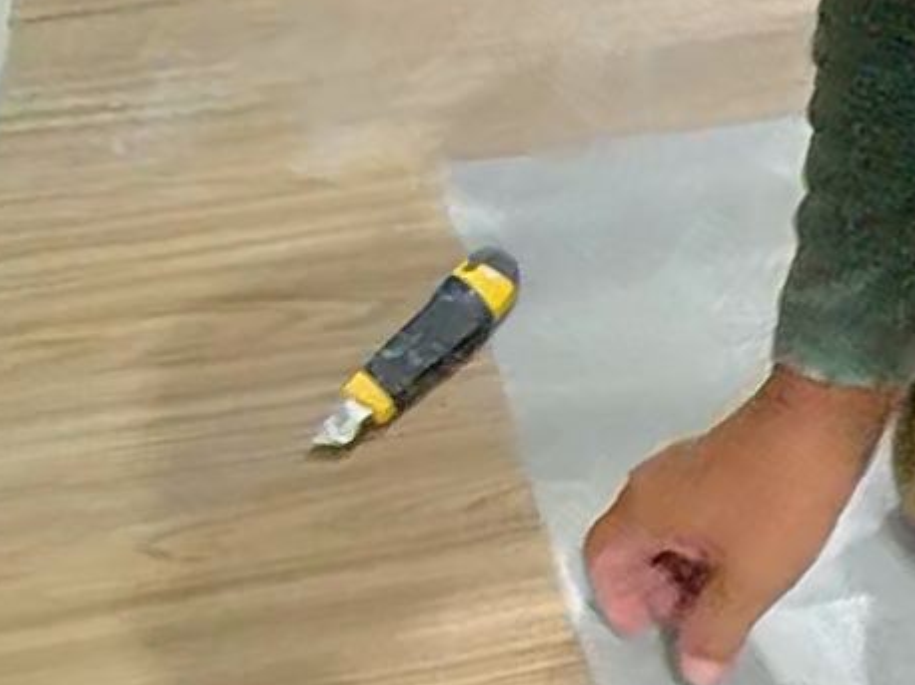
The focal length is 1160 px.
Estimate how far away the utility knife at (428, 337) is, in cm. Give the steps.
Edges: (514, 258), (325, 452)
Physical span parallel to the image plane ≈ 15.0 cm
Span in the image = sqrt((514 - 325)^2 + (452 - 258)^2) = 271 px
Distance from the camera = focal length * physical span / span in the image = 1160 * 15.0 / 271 = 64.2 cm
